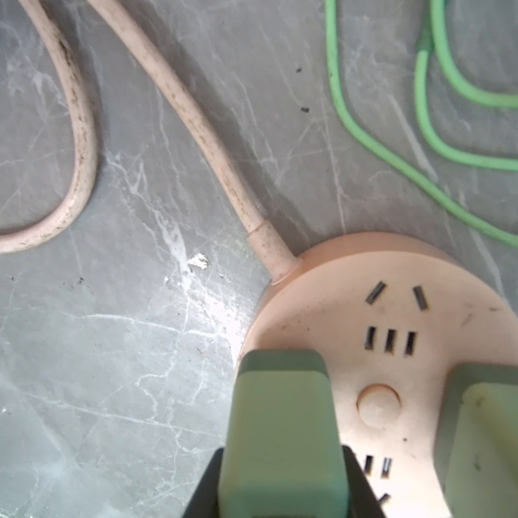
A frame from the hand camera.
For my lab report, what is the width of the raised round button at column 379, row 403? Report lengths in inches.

Something like 0.5 inches.

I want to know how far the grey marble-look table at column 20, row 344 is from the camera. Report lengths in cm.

Estimated at 15.7 centimetres.

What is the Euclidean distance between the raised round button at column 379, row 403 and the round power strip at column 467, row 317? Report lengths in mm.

Estimated: 37 millimetres.

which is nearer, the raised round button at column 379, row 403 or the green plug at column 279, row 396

Should be the green plug.

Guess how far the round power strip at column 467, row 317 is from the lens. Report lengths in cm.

Maybe 10.3 centimetres.

